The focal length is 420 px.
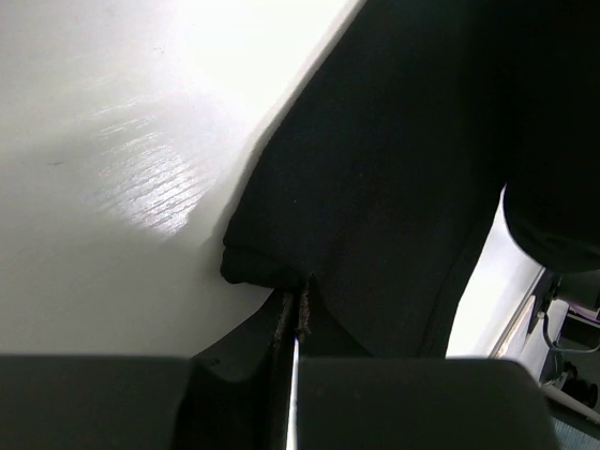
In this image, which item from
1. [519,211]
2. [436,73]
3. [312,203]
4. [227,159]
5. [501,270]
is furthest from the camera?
[501,270]

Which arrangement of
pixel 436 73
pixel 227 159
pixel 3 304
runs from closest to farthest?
pixel 3 304 → pixel 227 159 → pixel 436 73

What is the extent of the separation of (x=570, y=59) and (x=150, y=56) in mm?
177

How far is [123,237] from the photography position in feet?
0.330

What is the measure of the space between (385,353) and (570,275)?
51.3cm

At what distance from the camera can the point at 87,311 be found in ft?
0.324

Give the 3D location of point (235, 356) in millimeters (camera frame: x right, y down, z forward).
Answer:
(-12, 24, 77)

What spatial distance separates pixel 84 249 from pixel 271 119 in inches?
2.40

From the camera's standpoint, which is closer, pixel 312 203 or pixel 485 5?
pixel 312 203

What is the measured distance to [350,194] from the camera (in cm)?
15.1

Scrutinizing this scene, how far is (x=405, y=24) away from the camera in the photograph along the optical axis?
0.150 metres

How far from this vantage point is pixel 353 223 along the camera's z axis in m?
0.156

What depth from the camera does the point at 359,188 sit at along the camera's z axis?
154mm

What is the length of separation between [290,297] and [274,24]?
0.075 metres

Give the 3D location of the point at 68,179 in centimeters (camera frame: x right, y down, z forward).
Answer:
(-4.8, -0.9, 8.8)

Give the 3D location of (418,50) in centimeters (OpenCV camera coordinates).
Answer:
(4.5, -6.6, 15.8)

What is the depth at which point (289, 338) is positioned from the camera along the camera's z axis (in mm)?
89

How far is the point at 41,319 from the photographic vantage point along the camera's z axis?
92 millimetres

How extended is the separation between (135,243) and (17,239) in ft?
0.082

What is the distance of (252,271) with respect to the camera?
12.8 cm

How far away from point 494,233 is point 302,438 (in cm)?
32.9

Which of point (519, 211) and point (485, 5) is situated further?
point (519, 211)

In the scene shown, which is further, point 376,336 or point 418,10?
point 376,336
